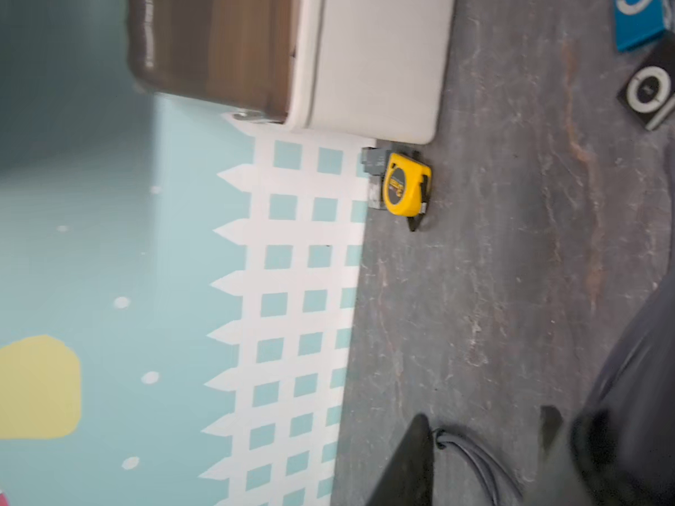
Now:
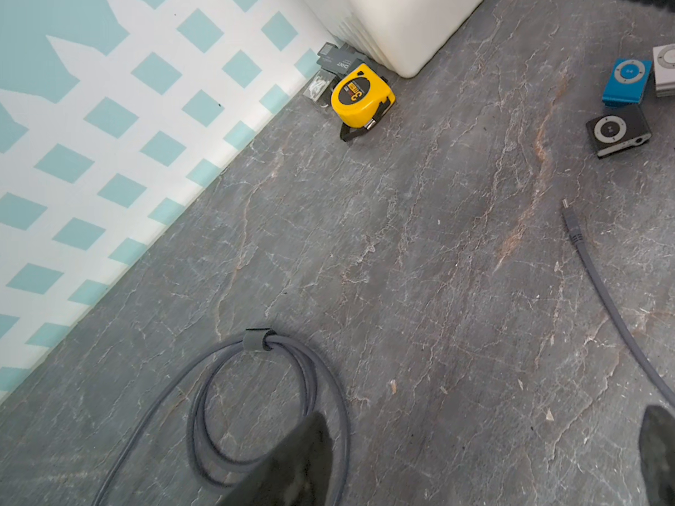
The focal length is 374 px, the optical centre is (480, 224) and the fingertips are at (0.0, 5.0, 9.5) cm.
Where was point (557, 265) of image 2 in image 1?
[655, 287]
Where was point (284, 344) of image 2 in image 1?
[453, 442]
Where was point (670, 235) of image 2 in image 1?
out of view
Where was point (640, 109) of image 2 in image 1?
[674, 34]
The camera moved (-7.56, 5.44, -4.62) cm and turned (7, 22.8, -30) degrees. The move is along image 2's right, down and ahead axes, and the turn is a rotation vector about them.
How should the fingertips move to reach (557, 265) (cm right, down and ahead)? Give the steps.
Match in image 1: (655, 287)
Lens distortion: small
Corrected for the turn = (655, 287) rotated by (-7, -22.8, 30) degrees = (441, 367)
Parallax in x = 441 − 557 = -116 px
Pixels from centre = 441 − 480 = -39 px
Depth = (focal length × move right − pixels from centre × move ahead) / parallax = (374 × (-7.56) − (-39) × (-4.62)) / (-116) = (-2827.44 − 180.18) / (-116) = -3007.62 / (-116) = 25.9 cm
Right of the camera = (x − centre x) × depth / focal length = (557 − 480) × 25.9 / 374 = 5.3 cm
Down from the camera = (y − centre y) × depth / focal length = (265 − 224) × 25.9 / 374 = 2.8 cm
Offset = (right, down, depth) − fingertips = (5.3, 2.8, 25.9) − (0.0, 5.0, 9.5) = (5.3, -2.2, 16.4) cm
Would closing now pinch that exact spot? no
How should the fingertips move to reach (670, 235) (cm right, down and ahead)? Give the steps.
Match in image 1: out of view, so can't triangulate
Estimated depth ≈ 24.9 cm
Right of the camera = (x − centre x) × depth / focal length = (670 − 480) × 24.9 / 374 = 12.6 cm
Down from the camera = (y − centre y) × depth / focal length = (235 − 224) × 24.9 / 374 = 0.7 cm
Offset = (right, down, depth) − fingertips = (12.6, 0.7, 24.9) − (0.0, 5.0, 9.5) = (12.6, -4.3, 15.4) cm
Would closing now pinch that exact spot? no
